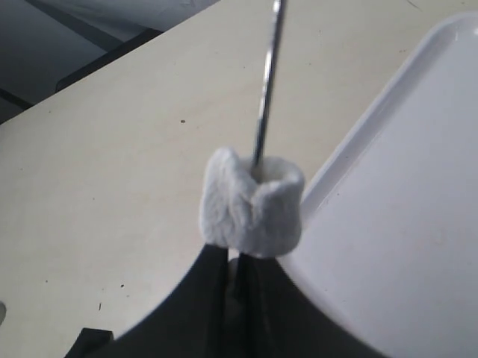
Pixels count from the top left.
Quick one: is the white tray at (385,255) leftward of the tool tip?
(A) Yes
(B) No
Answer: B
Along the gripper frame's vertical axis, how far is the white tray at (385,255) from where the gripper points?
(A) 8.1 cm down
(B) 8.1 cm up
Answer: A
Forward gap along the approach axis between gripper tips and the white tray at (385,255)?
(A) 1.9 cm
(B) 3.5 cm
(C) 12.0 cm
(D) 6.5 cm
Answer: C
